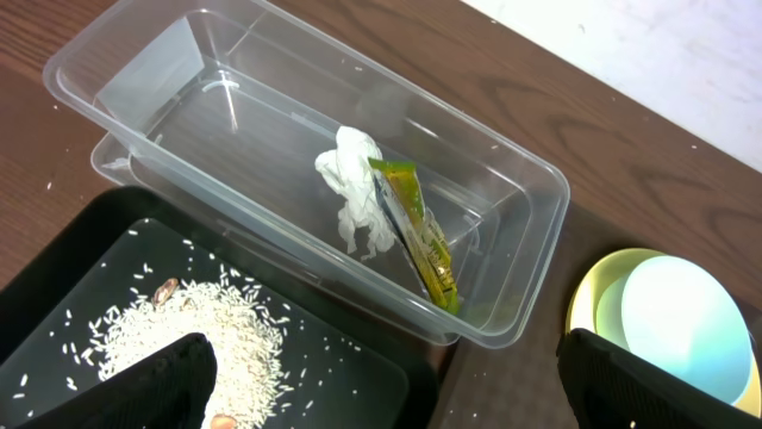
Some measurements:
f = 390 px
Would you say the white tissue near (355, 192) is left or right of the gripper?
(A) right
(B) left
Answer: (B)
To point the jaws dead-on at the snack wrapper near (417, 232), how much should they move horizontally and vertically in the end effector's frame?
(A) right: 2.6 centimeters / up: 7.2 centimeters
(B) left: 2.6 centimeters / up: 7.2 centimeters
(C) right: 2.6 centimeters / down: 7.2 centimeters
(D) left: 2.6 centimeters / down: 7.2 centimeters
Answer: (C)
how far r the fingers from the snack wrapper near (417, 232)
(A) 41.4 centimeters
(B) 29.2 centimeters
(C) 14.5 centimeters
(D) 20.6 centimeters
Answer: (D)
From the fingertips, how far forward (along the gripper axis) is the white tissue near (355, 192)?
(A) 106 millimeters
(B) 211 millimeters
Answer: (B)
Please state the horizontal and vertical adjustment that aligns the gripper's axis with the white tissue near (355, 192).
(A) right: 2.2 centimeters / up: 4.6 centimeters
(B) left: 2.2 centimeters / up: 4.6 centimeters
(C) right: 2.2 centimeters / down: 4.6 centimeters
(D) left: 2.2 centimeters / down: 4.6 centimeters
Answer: (D)
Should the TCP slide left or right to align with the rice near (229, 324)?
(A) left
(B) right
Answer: (A)
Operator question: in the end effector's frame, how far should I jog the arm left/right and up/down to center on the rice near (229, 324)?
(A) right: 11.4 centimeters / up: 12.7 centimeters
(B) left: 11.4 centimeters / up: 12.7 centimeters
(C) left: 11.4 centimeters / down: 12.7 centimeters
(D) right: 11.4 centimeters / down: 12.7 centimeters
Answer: (C)
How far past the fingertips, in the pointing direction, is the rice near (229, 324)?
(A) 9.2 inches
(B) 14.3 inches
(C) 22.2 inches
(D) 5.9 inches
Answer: (D)
